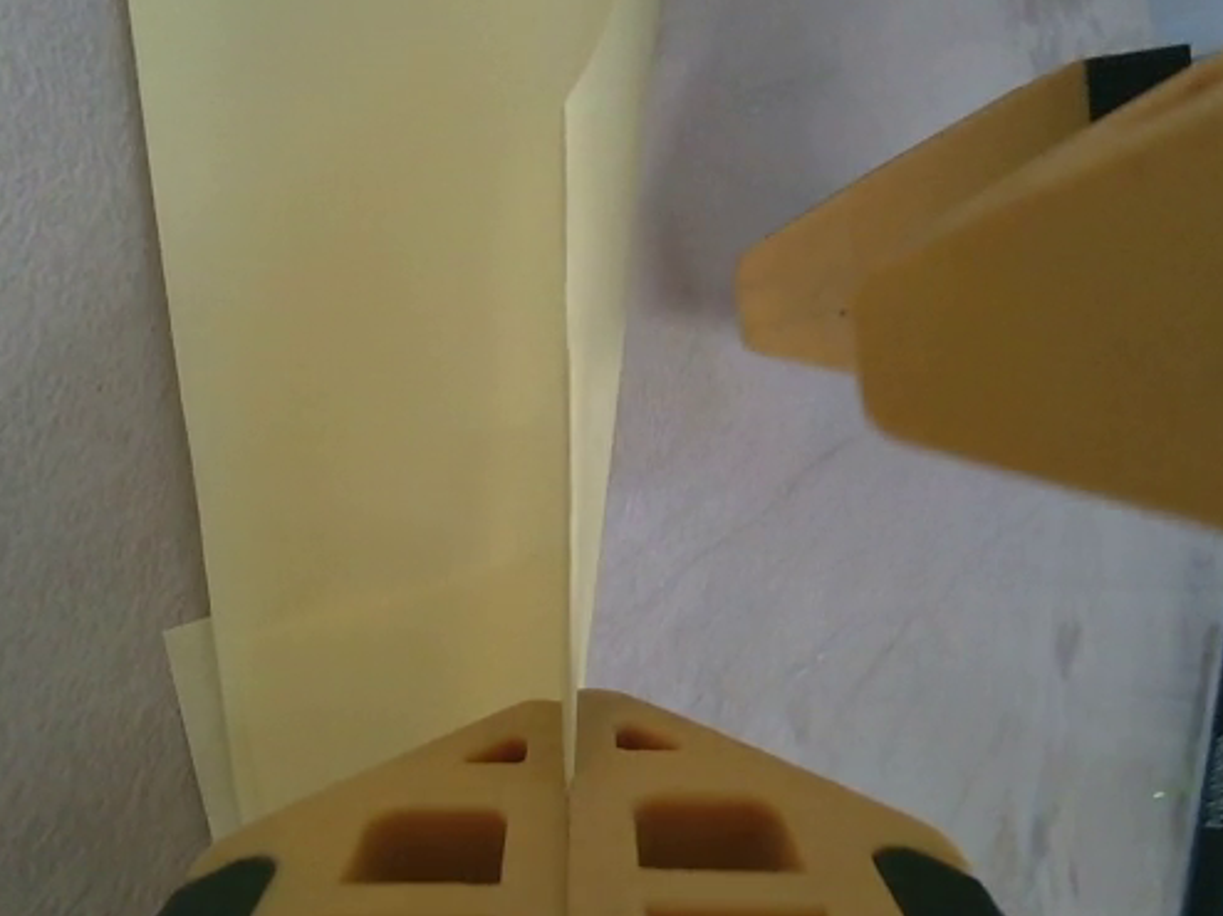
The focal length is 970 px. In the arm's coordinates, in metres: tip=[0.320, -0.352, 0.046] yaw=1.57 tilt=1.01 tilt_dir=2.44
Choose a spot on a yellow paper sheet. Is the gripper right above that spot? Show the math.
Yellow paper sheet: at (372, 1)
Where the gripper would land: (400, 717)
Error right in the picture ≈ -0.011 m
Error up in the picture ≈ 0.089 m
Picture right, in the arm's axes = (cos(yaw), sin(yaw)) = (cos(1.57), sin(1.57)) = (0.001, 1.000)
Picture up, in the arm's axes = (-sin(yaw), cos(yaw)) = (-1.000, 0.001)
Move = error right × picture right + error up × picture up = -0.011 × (0.001, 1.000) + 0.089 × (-1.000, 0.001) = (-0.089, -0.011) m
New position = tip + move = (0.320, -0.352) + (-0.089, -0.011) = (0.231, -0.363) m
Length of the move = √((-0.089)² + (-0.011)²) = 0.090 m
Lined up (within 0.02 m)? 0.090 ≥ 0.02, so no
